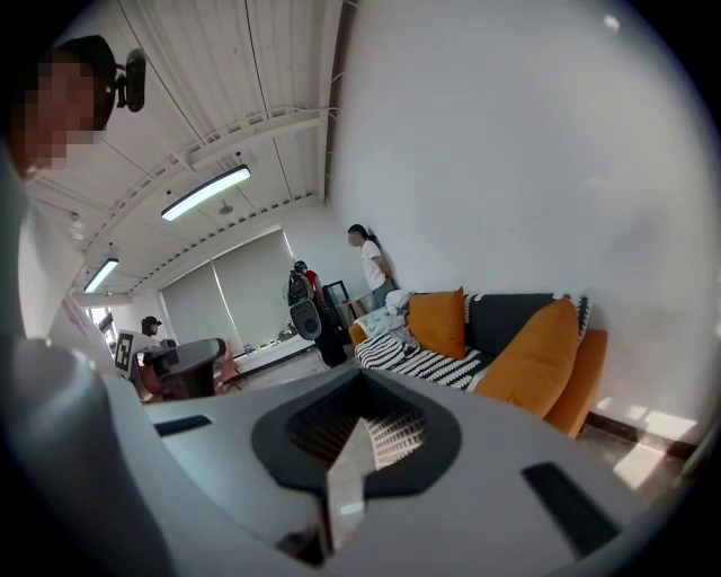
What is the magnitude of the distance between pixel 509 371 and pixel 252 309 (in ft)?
11.331

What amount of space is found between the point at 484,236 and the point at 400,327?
88.8 centimetres

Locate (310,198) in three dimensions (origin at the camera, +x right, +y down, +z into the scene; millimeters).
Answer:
(-995, -1593, 2932)

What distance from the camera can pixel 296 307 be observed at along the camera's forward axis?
64.52 inches

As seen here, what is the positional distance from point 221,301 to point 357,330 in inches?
111.23

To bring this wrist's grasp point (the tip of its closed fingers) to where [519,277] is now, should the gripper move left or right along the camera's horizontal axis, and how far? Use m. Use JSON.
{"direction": "right", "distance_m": 0.634}

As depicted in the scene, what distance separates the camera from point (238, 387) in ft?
7.263

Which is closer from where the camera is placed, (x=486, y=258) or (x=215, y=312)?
(x=486, y=258)

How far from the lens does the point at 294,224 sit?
292.0 cm

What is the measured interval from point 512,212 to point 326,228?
2.883 m

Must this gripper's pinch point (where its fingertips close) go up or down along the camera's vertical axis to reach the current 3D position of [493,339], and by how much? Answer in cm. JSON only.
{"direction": "down", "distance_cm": 19.9}

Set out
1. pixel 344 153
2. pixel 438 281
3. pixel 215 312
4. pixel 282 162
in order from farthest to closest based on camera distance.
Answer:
pixel 215 312 > pixel 282 162 > pixel 344 153 > pixel 438 281

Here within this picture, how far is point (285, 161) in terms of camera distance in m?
1.850

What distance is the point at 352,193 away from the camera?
184.1 cm

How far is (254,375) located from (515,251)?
3622 millimetres

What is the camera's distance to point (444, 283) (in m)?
1.038

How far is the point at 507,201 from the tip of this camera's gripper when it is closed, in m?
0.748

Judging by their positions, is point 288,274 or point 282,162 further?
point 288,274

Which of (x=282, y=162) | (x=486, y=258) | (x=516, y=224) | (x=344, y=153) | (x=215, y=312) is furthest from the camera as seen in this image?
(x=215, y=312)

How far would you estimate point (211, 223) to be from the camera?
7.160 ft

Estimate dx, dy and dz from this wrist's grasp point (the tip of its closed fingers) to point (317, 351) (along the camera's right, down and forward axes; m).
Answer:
(-0.786, 1.072, 2.650)

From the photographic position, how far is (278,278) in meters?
2.962

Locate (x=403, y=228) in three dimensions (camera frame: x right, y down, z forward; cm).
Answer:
(29.4, -41.6, 121.9)

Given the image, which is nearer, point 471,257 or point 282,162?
point 471,257

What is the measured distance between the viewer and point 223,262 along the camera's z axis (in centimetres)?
271.3

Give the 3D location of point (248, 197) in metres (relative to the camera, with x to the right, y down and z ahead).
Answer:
(-1.739, -1.309, 2.148)

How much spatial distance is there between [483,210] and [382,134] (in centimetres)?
86.4
